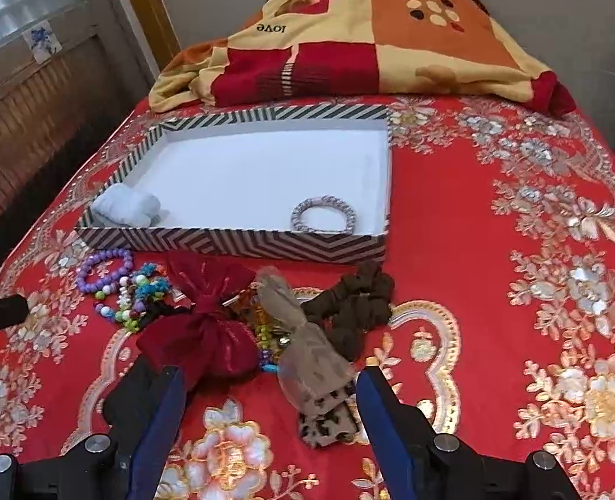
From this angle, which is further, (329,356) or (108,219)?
(108,219)

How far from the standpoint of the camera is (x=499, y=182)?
1.107ft

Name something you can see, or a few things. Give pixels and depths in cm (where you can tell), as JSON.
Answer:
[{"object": "beige bow", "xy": [302, 336], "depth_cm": 21.5}, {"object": "brown scrunchie", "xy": [354, 304], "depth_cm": 23.9}, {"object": "dark red bow", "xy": [214, 330], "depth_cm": 21.9}, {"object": "pale blue scrunchie", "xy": [127, 208], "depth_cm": 33.4}, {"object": "silver bracelet", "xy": [324, 216]}, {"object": "striped box", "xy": [228, 240], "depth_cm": 29.1}]

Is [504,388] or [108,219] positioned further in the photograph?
[108,219]

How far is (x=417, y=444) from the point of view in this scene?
0.075 metres

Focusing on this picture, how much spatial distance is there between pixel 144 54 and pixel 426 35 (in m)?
0.702

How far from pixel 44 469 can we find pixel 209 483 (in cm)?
16.3

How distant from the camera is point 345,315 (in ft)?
0.778

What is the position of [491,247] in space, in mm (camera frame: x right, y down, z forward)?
(163, -6, 282)

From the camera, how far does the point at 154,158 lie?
0.460 meters

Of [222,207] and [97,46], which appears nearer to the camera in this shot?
[222,207]

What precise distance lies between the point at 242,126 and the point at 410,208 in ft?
0.854

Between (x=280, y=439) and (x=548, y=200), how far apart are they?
345 mm

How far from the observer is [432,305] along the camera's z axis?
0.827 feet

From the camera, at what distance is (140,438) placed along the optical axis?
70mm

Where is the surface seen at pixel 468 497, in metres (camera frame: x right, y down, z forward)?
(0.036, 0.050, 0.055)

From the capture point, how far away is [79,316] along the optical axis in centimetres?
29.2

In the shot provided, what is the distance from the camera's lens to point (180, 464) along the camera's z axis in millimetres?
193
